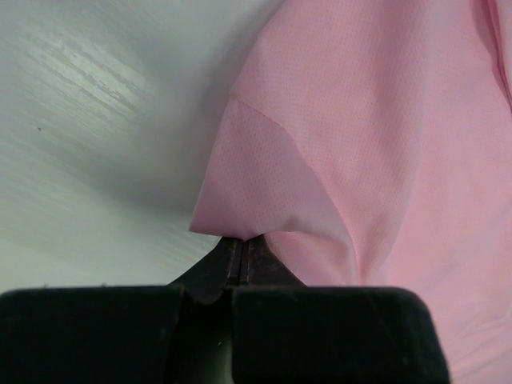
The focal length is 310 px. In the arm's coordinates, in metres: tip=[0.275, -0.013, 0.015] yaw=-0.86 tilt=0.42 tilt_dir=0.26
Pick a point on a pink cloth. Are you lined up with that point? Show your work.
Pink cloth: at (360, 144)
Going straight down, the gripper lands at: (243, 222)
Error right in the image ~ 0.056 m
Error up in the image ~ 0.038 m
Image right, in the arm's axes = (cos(yaw), sin(yaw)) = (cos(-0.86), sin(-0.86)) = (0.652, -0.758)
Image up, in the arm's axes = (-sin(yaw), cos(yaw)) = (0.758, 0.652)
Move = error right * image right + error up * image up = 0.056 * (0.652, -0.758) + 0.038 * (0.758, 0.652) = (0.065, -0.018) m
New position = tip + move = (0.275, -0.013) + (0.065, -0.018) = (0.340, -0.031) m
Length of the move = sqrt(0.065**2 + (-0.018)**2) = 0.067 m
Lined up (within 0.02 m)? 0.067 >= 0.02, so no
